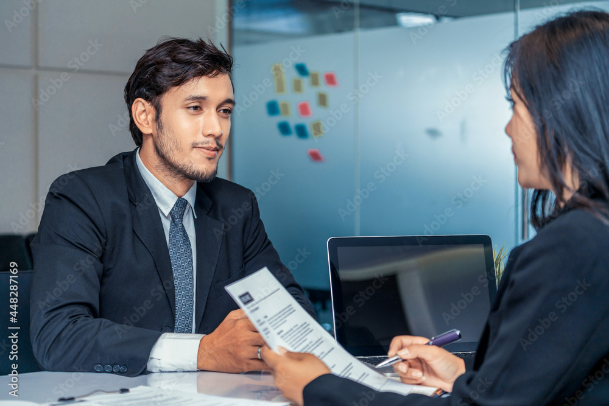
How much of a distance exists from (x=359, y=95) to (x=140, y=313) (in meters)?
3.01

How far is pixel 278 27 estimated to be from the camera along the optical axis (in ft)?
15.5

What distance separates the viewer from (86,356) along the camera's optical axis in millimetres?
1259

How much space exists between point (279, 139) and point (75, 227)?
3.24 metres

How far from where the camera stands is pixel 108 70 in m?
3.18

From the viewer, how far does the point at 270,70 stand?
466 centimetres

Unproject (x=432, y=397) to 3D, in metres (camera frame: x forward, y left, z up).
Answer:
(0.89, -0.19, -0.29)

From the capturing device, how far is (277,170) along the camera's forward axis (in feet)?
15.3

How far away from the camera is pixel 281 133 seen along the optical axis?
4.64 meters

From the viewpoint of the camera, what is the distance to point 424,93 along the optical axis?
3945mm

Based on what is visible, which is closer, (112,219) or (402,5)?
(112,219)

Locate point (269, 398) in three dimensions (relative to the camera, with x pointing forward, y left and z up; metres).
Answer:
(1.08, 0.06, -0.36)

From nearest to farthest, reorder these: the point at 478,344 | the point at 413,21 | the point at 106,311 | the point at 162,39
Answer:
the point at 478,344 < the point at 106,311 < the point at 162,39 < the point at 413,21

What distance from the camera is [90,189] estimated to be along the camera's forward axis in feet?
5.16

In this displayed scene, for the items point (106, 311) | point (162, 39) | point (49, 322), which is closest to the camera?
point (49, 322)

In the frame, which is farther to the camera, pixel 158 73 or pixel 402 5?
pixel 402 5

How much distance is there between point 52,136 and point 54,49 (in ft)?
1.47

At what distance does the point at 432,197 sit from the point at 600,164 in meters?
3.17

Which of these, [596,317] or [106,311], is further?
[106,311]

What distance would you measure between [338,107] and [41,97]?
6.84 feet

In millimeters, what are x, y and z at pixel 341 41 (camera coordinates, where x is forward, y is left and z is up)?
(4320, -274, 1181)

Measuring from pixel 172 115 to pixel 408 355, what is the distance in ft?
3.09

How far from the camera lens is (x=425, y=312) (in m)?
1.44
